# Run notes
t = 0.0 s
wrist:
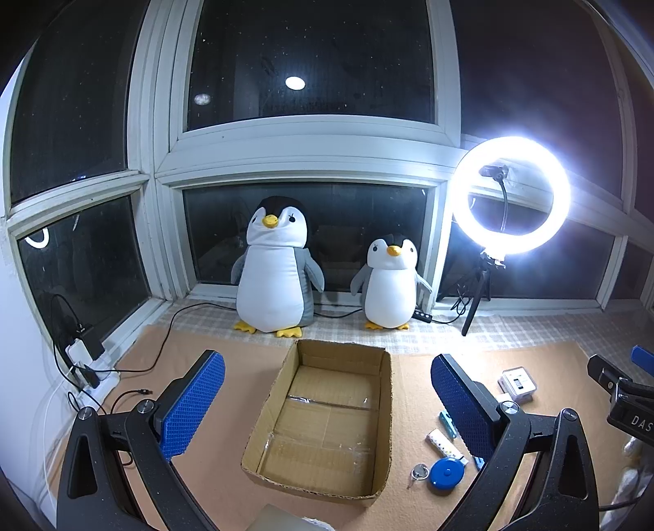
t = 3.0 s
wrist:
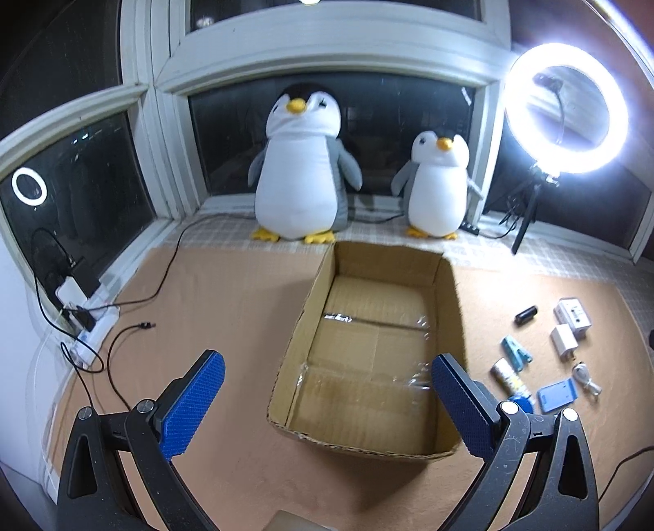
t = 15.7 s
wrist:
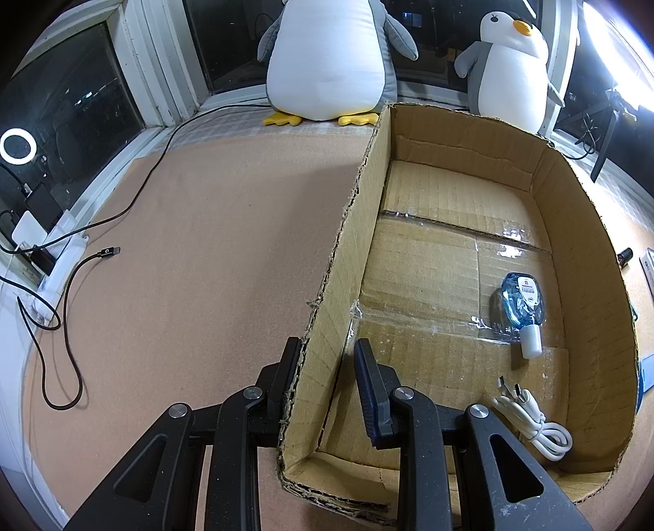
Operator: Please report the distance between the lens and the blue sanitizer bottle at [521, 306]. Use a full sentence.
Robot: The blue sanitizer bottle at [521, 306] is at a depth of 11.7 cm.
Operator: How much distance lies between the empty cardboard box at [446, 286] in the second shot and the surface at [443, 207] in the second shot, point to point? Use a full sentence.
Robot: The estimated distance from the surface at [443, 207] in the second shot to the empty cardboard box at [446, 286] in the second shot is 18.3 cm.
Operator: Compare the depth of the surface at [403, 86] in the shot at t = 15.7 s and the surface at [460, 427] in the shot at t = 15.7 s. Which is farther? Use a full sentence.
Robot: Of the surface at [403, 86] in the shot at t = 15.7 s and the surface at [460, 427] in the shot at t = 15.7 s, the one with the larger depth is the surface at [403, 86] in the shot at t = 15.7 s.
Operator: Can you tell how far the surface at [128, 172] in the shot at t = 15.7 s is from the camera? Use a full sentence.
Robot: Measured from the camera, the surface at [128, 172] in the shot at t = 15.7 s is 29.7 cm away.
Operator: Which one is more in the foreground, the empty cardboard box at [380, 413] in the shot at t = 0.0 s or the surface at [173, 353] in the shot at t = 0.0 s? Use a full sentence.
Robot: Out of the empty cardboard box at [380, 413] in the shot at t = 0.0 s and the surface at [173, 353] in the shot at t = 0.0 s, closest to the camera is the empty cardboard box at [380, 413] in the shot at t = 0.0 s.
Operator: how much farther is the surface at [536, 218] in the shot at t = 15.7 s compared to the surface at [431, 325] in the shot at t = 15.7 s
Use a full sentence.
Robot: With the surface at [431, 325] in the shot at t = 15.7 s set to zero depth, the surface at [536, 218] in the shot at t = 15.7 s sits at 3.3 cm.
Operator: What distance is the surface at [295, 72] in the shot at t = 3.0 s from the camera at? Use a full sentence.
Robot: The surface at [295, 72] in the shot at t = 3.0 s lies at roughly 37.0 cm from the camera.
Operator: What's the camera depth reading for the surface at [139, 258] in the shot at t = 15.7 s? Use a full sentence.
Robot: The surface at [139, 258] in the shot at t = 15.7 s has a depth from the camera of 19.1 cm.
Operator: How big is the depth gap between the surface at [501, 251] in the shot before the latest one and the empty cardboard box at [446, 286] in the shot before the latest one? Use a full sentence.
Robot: The surface at [501, 251] in the shot before the latest one is more remote from the camera than the empty cardboard box at [446, 286] in the shot before the latest one by 13.2 cm.
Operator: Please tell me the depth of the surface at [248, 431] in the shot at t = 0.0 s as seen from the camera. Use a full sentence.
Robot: From where the picture was taken, the surface at [248, 431] in the shot at t = 0.0 s is about 32.2 cm away.
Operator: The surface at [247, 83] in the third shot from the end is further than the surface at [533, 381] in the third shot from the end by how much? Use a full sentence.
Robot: The depth of the surface at [247, 83] in the third shot from the end exceeds that of the surface at [533, 381] in the third shot from the end by 5.6 cm.
